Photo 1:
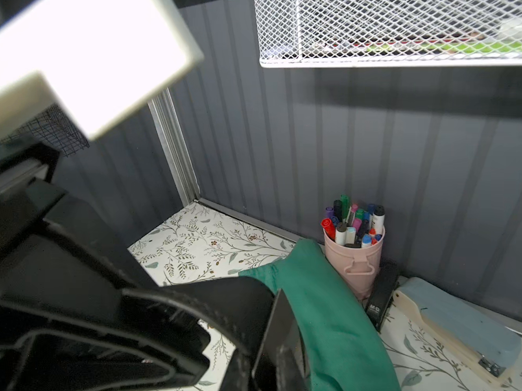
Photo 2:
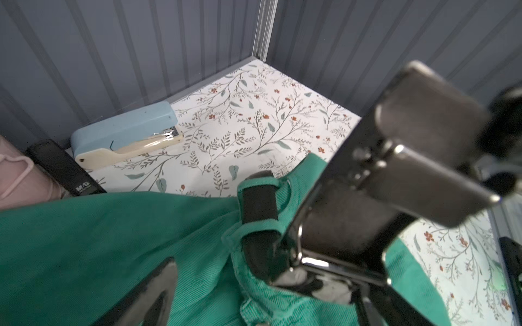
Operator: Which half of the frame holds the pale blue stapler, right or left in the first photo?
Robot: right
